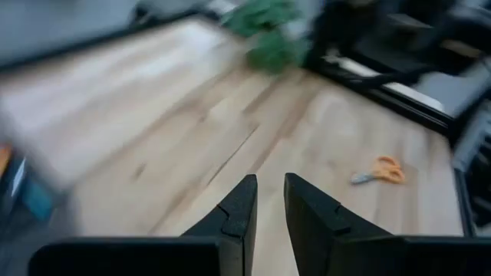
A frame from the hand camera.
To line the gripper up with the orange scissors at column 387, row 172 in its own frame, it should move 23.4 cm to the right and 14.5 cm down.
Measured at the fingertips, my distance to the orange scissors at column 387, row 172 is 40.1 cm.
